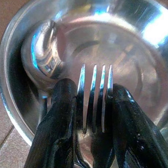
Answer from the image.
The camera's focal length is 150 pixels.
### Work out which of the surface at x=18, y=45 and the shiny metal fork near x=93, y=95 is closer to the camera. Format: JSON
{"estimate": "shiny metal fork near x=93, y=95"}

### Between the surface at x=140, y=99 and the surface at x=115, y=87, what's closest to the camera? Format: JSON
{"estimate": "surface at x=115, y=87"}

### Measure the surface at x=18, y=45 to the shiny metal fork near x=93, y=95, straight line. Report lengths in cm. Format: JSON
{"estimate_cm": 7.5}

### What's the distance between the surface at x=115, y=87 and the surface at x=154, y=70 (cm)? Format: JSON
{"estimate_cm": 10.0}

